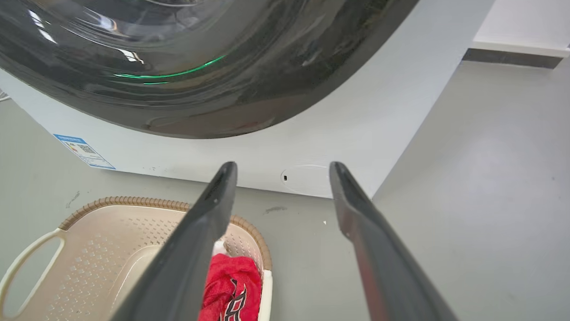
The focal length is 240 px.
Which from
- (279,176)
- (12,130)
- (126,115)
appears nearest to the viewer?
(126,115)

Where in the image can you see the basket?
[95, 235]

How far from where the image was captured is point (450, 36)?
0.179 metres

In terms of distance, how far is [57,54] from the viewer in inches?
9.26

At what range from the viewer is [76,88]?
0.260m

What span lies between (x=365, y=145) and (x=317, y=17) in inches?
7.23

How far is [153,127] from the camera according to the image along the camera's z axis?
0.282m

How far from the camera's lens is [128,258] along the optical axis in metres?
0.410

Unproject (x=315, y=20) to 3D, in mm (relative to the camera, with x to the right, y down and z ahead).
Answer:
(20, -93, 154)

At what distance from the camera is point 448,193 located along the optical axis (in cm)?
48.3

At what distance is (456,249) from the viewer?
424mm

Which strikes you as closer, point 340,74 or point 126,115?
point 340,74

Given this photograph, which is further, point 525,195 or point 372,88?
point 525,195

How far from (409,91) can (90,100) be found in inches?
13.96

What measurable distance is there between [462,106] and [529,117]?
16.6 centimetres

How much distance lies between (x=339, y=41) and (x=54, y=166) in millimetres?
755

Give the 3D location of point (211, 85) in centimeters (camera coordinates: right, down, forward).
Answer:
(-7.1, -7.2, 22.3)

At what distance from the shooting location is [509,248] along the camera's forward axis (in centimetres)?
41.9
